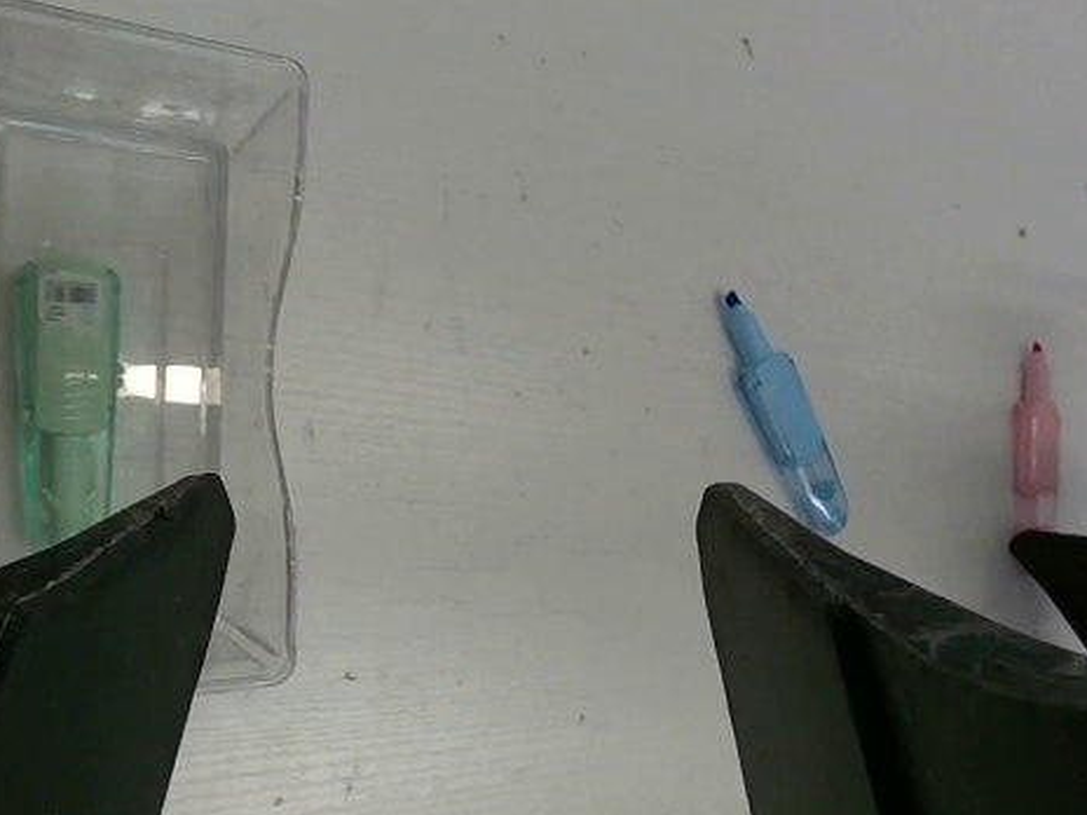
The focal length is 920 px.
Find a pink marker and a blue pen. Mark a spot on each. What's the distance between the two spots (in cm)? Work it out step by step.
Pink marker: pixel (1038, 422), depth ≈ 47.5 cm
Blue pen: pixel (769, 378), depth ≈ 38.3 cm
Difference in the image plane ≈ 17.0 cm
Depth difference = 47.5 - 38.3 = 9.2 cm
Straight-line distance = sqrt(difference in the image plane^2 + depth difference^2) = sqrt(17.0^2 + 9.2^2) = 19.3 cm
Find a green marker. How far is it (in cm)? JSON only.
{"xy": [66, 296], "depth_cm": 25.6}
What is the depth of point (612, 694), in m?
0.352
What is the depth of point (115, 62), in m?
0.231
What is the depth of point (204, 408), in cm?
28.5
